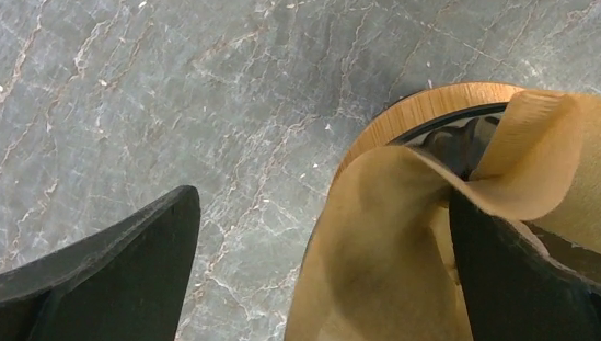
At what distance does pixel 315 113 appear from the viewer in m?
0.30

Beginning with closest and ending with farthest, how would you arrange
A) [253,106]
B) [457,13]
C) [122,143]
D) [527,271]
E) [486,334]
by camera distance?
[527,271], [486,334], [457,13], [253,106], [122,143]

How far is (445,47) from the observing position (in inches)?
10.83

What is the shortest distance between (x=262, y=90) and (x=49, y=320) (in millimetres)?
241

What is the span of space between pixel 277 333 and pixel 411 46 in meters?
0.21

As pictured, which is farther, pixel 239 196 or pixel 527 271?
pixel 239 196

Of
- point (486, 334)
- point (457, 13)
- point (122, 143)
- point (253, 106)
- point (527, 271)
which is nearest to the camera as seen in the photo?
point (527, 271)

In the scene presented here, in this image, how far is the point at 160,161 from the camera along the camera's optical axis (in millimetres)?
326

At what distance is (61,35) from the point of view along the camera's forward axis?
1.057ft

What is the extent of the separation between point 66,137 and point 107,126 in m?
0.03

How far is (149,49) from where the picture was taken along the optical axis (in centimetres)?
31.2

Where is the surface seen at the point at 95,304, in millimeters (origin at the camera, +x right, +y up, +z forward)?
(-36, -23, 87)

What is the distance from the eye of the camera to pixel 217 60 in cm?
30.5

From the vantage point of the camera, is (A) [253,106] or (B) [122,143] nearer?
(A) [253,106]

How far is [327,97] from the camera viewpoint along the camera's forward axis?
295 millimetres

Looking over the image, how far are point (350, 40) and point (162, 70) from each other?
125mm

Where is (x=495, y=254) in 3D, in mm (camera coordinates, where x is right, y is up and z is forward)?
(44, -19, 106)

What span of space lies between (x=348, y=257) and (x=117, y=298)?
64 millimetres

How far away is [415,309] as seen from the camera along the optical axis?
0.473 ft

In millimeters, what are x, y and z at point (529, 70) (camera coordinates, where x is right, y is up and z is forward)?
(135, 59, 268)

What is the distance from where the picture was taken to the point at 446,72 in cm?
27.8

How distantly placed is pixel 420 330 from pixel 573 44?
0.21 meters

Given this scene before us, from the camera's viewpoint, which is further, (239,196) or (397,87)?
(239,196)
